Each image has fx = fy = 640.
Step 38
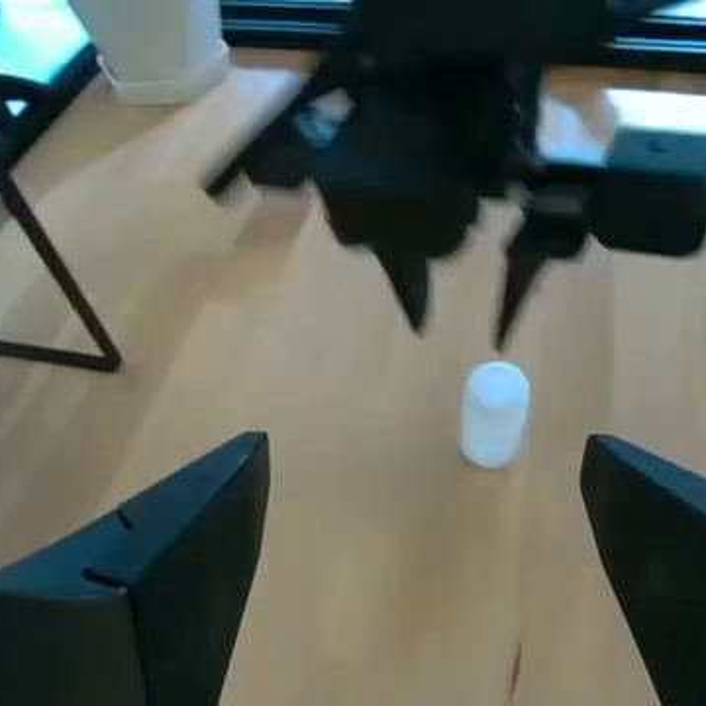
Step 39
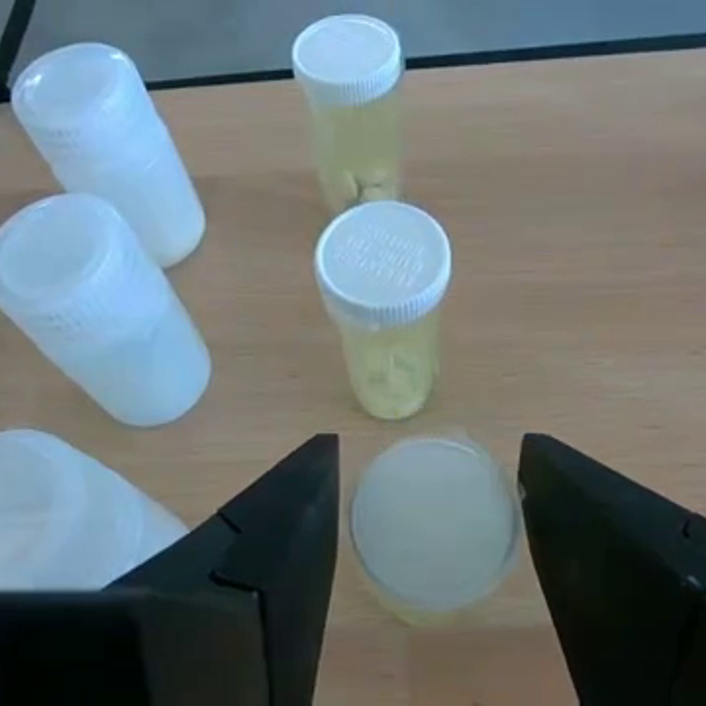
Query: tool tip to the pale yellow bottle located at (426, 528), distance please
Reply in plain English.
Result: About 1.4 centimetres.
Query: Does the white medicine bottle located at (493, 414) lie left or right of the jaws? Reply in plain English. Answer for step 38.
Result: Pretty sure it's right.
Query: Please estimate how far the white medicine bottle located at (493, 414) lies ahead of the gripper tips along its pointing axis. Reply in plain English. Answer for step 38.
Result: Close to 19.9 centimetres.
